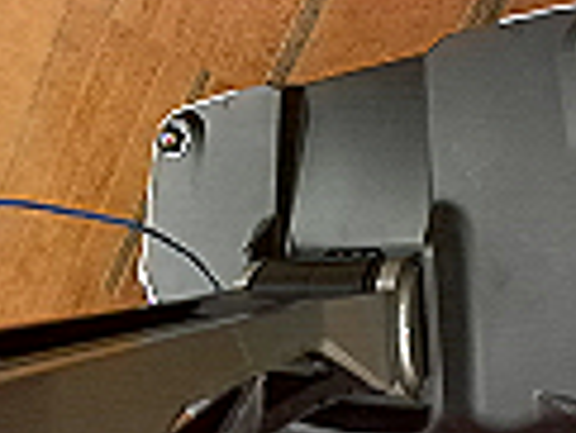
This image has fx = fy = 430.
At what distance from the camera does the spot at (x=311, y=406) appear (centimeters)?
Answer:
27.2 centimeters
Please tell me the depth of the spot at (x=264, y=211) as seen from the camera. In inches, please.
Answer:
20.7 inches
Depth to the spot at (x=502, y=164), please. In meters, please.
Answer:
0.385 meters
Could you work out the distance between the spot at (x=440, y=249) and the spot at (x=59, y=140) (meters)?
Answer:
1.156 meters
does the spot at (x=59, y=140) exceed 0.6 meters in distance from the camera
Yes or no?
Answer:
yes
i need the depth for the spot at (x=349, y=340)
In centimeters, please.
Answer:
28.5 centimeters
